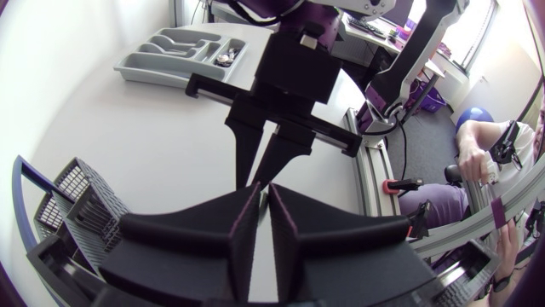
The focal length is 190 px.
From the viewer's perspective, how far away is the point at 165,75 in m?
0.411

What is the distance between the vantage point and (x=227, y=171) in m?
0.342

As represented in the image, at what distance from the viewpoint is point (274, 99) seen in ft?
0.464

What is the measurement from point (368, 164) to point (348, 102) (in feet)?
0.783

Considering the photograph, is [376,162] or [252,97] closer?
[252,97]

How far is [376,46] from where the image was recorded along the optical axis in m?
1.798

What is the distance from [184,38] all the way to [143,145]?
0.462 metres

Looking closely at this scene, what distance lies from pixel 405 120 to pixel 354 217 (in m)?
2.154

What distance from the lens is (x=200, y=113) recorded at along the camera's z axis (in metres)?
0.416

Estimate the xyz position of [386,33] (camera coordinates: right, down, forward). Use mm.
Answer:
(1046, -906, 1235)

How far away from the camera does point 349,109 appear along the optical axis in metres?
0.446

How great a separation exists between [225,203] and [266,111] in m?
0.089

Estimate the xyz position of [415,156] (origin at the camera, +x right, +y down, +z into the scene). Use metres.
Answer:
(1.488, 0.169, 1.465)

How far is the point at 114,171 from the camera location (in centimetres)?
29.7

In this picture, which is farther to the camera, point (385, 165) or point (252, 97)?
point (385, 165)

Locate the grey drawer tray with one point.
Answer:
(162, 52)

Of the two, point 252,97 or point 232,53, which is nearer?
point 252,97

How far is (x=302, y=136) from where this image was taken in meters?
0.148
